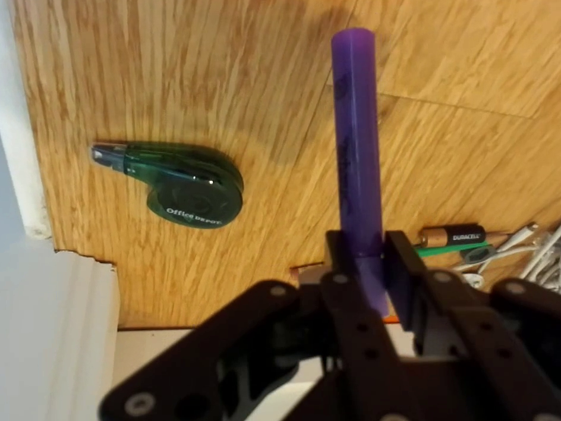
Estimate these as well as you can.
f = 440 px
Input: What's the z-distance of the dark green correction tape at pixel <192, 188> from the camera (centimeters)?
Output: Roughly 23.5 cm from the viewpoint.
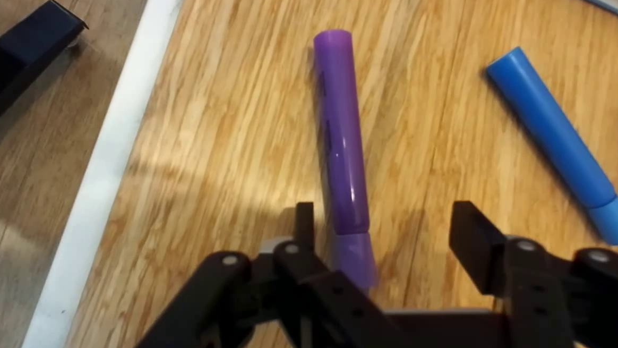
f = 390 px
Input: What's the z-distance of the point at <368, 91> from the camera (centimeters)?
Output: Roughly 19.7 cm from the viewpoint.
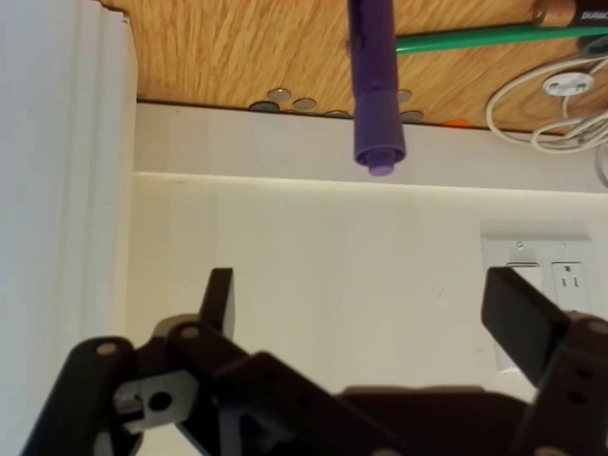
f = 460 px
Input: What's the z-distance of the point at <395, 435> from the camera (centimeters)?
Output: Roughly 7.5 cm from the viewpoint.
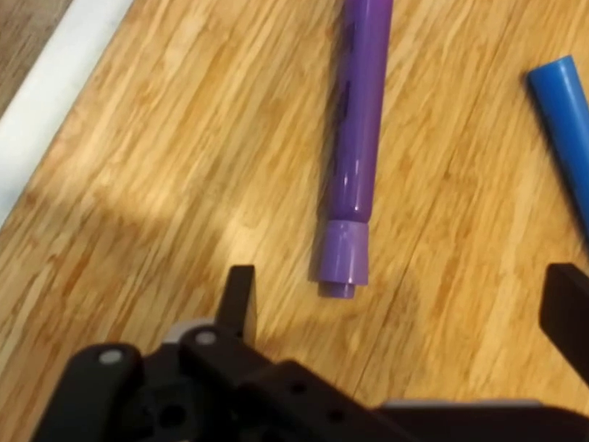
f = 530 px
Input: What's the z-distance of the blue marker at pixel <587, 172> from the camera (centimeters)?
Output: Roughly 23.9 cm from the viewpoint.
